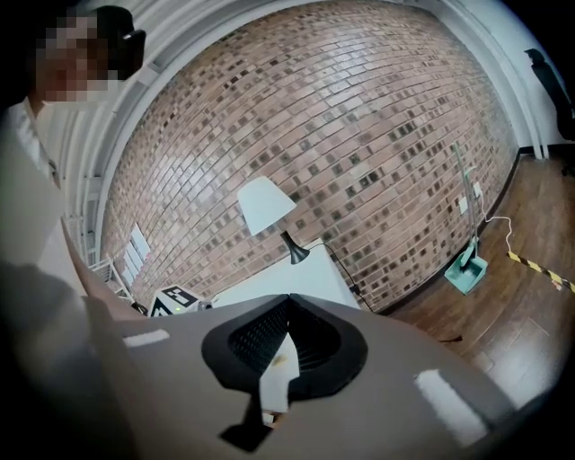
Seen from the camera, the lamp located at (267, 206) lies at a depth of 447 mm.
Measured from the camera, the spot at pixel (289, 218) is 655 mm away.
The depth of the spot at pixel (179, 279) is 866 mm.
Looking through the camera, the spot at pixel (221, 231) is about 717 mm away.
